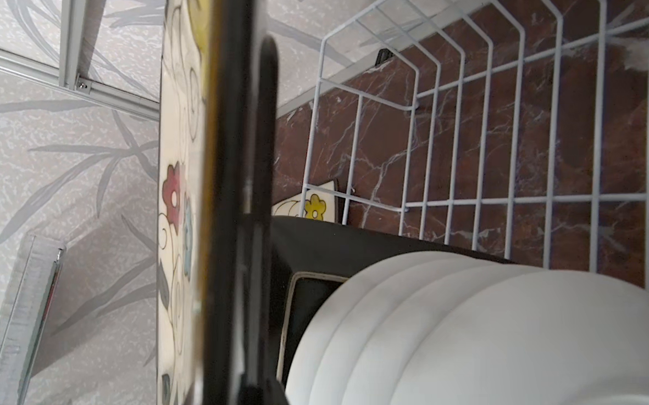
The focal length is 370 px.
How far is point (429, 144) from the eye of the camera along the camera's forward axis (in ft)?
1.418

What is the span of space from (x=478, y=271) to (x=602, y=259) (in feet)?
0.442

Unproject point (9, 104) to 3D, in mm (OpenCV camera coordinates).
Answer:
(-616, -180, 594)

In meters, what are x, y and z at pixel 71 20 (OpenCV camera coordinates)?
(-0.359, -0.245, 0.449)

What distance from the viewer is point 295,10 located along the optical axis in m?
0.490

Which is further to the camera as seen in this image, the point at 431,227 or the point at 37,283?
the point at 37,283

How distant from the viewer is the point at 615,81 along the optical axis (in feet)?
1.064

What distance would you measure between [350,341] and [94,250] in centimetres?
66.9

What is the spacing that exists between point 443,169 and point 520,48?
118mm

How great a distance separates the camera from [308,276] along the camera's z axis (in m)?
0.254

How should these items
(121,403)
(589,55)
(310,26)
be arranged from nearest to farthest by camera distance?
(589,55), (310,26), (121,403)

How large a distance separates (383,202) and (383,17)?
0.738 ft

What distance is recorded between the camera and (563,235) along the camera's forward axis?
0.330m

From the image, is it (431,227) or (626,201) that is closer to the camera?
(626,201)

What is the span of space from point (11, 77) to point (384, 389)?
2.692 feet

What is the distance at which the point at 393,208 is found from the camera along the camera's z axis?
0.454 metres

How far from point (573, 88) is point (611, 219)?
9.9 centimetres

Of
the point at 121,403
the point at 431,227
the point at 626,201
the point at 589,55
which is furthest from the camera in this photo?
the point at 121,403

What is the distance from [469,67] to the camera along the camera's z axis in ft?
1.375

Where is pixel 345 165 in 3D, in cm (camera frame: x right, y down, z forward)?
(2.2, -4.8, 53.5)

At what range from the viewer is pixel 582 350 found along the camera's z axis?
0.207 m

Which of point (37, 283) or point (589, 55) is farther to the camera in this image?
point (37, 283)

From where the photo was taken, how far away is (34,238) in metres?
0.567
